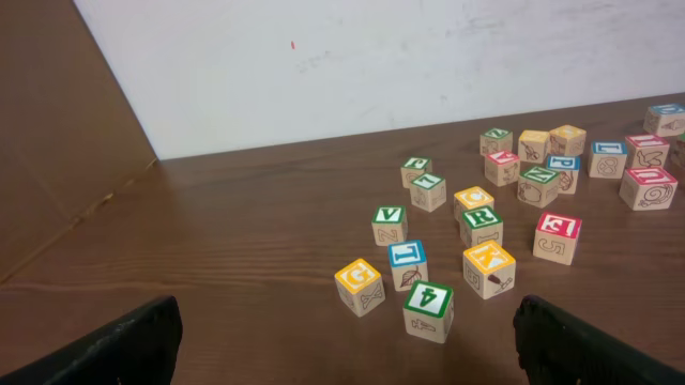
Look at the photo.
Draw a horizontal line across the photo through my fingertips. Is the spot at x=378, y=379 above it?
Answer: no
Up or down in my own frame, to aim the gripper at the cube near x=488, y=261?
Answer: down
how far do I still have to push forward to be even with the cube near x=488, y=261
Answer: about 154 millimetres
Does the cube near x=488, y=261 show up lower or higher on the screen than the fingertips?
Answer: higher
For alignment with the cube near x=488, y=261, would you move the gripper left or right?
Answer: right
